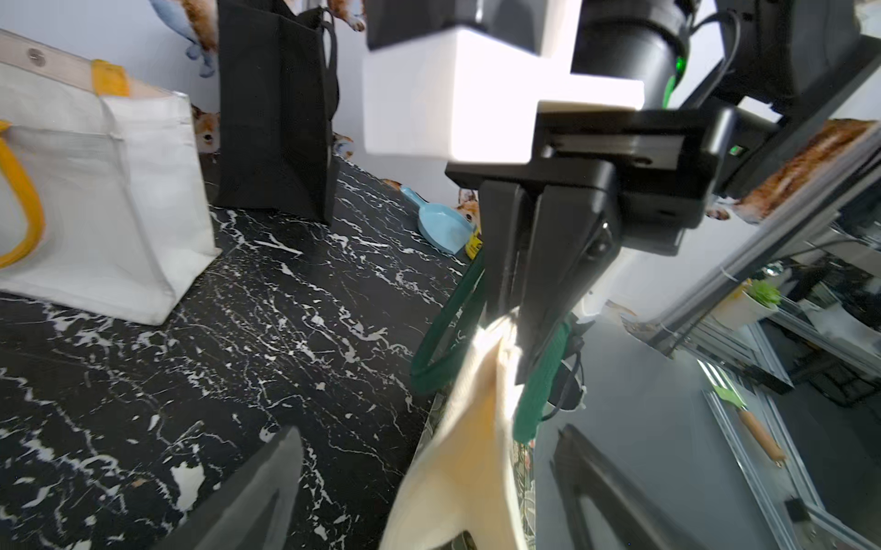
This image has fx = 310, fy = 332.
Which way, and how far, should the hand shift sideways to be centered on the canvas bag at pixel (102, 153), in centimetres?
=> 28.9 centimetres left to line up with the canvas bag at pixel (102, 153).
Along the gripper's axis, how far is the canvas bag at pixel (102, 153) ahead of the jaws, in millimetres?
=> I'd say 222 millimetres.
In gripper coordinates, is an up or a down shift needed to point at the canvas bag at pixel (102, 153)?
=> In the gripper's own frame, pointing straight at the canvas bag at pixel (102, 153) requires the gripper to move up.
